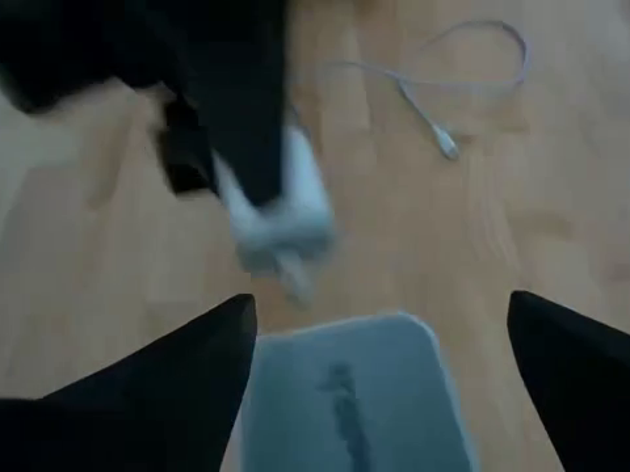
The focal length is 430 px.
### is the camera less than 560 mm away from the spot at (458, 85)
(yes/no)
yes

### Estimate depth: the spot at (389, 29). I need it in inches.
About 16.9 in.

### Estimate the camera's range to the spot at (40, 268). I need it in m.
Close to 0.326 m.

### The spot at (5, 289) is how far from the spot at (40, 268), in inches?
About 1.0 in, straight-line.

